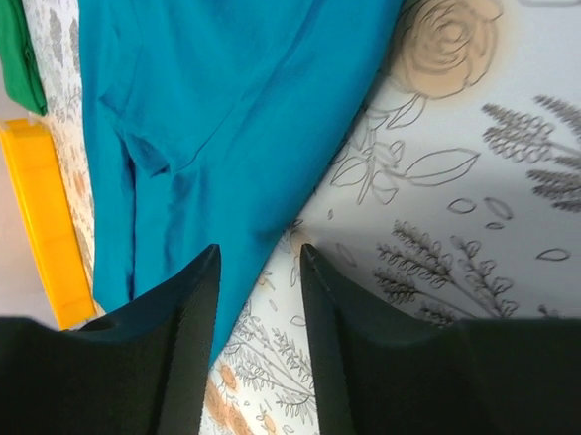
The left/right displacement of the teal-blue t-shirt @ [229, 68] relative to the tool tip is 1.2 centimetres to the left.
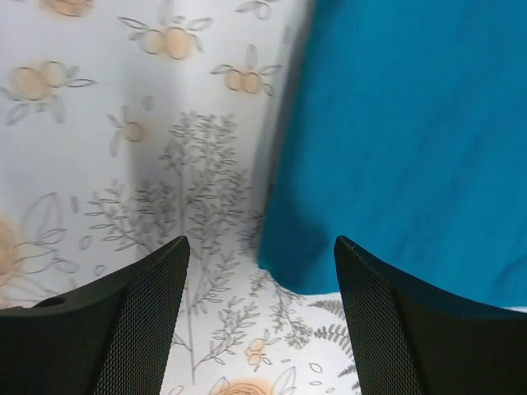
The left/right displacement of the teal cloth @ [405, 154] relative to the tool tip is 7.6 centimetres to the right.
